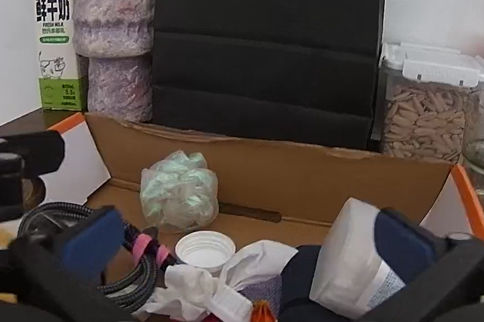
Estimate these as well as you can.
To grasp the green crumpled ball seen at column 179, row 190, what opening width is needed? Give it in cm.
6.1 cm
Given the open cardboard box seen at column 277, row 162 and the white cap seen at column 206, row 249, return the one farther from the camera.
the open cardboard box
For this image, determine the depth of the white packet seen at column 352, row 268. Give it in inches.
7.1 in
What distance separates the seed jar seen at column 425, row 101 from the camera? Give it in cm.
38.8 cm
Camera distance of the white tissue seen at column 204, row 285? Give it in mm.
217 mm
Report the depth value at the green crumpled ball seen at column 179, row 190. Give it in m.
0.302 m
